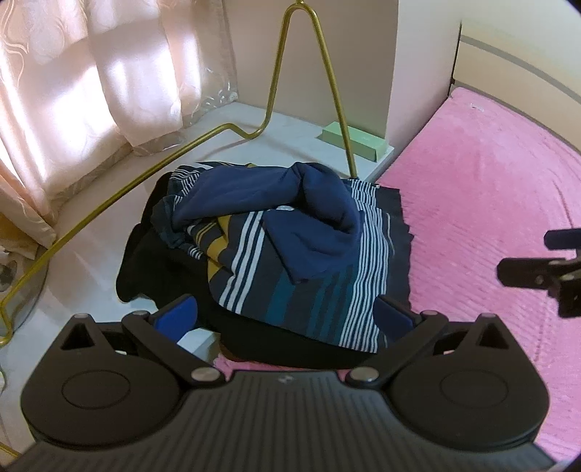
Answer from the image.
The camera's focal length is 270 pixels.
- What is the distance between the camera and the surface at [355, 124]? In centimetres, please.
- The depth is 82 centimetres.
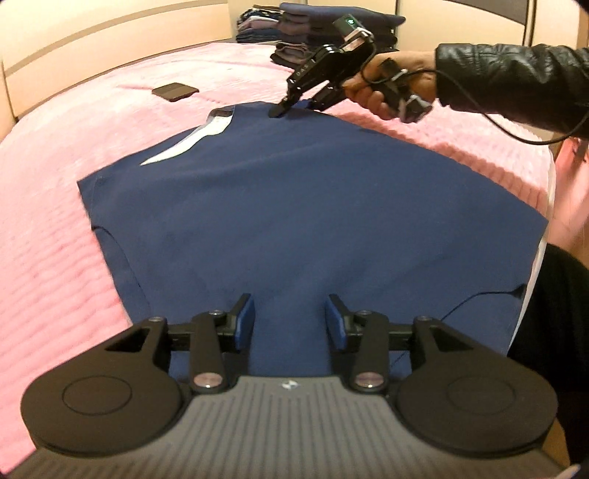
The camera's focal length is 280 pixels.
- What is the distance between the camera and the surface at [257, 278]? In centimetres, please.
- The depth is 18 centimetres.
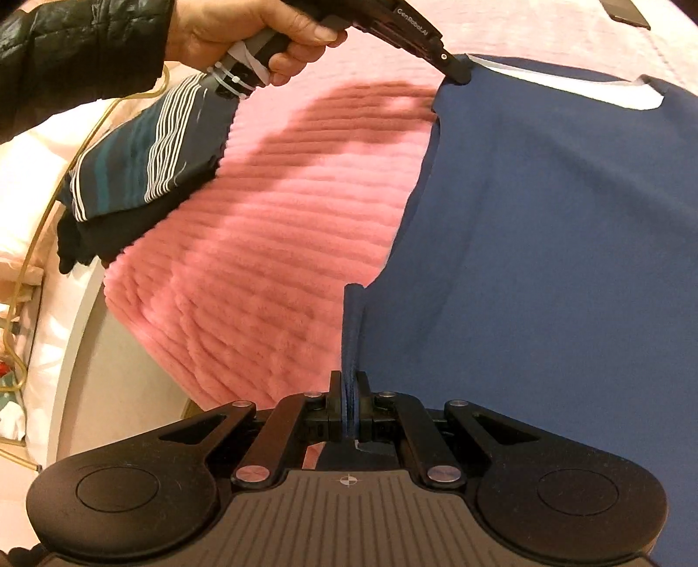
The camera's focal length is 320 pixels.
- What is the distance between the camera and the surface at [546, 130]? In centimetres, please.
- The depth is 18 centimetres.
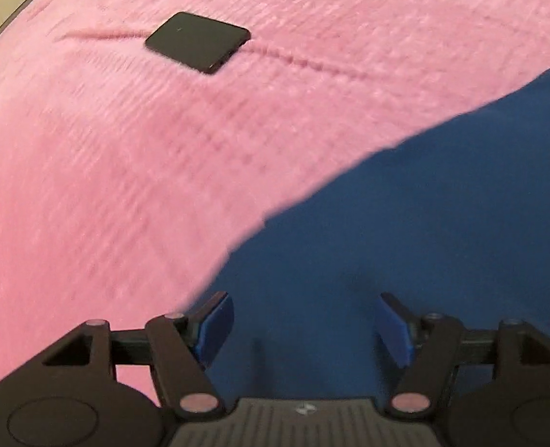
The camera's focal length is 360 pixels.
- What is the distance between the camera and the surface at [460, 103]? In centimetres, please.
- The depth is 26 centimetres.
